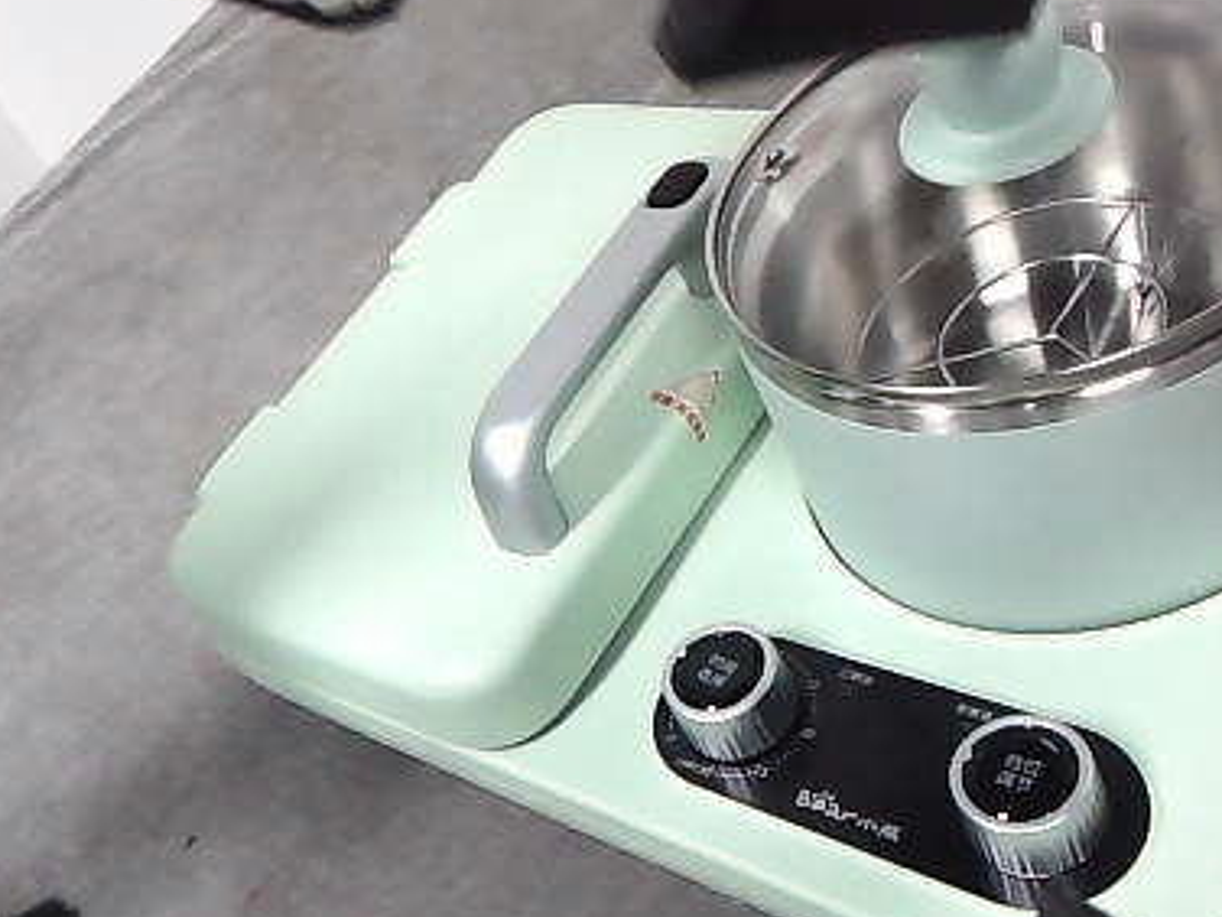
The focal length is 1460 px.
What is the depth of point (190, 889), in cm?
52.5
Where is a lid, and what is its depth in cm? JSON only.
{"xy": [1031, 225], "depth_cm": 38.5}
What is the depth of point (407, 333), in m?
0.522
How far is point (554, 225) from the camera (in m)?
0.527
